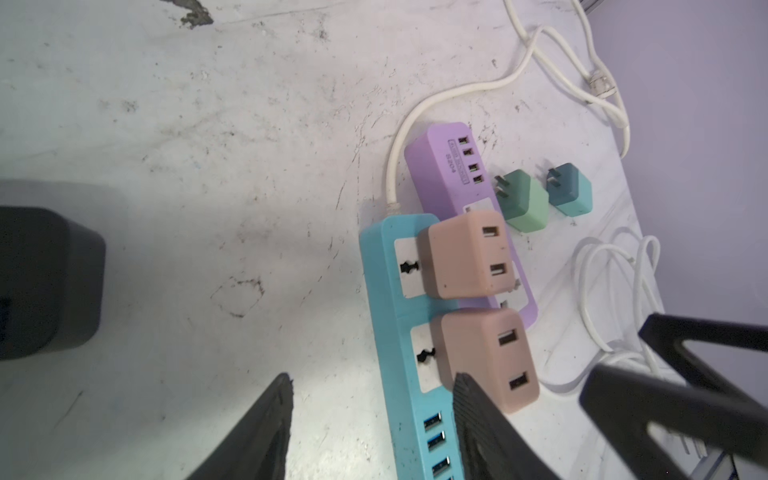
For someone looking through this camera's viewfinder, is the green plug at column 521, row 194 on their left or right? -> right
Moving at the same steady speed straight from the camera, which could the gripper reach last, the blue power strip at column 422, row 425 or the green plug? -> the green plug
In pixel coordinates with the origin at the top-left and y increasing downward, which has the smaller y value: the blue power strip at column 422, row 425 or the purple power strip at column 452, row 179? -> the purple power strip
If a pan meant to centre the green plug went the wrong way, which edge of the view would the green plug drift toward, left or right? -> right
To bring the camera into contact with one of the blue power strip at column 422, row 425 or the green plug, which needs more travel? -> the green plug
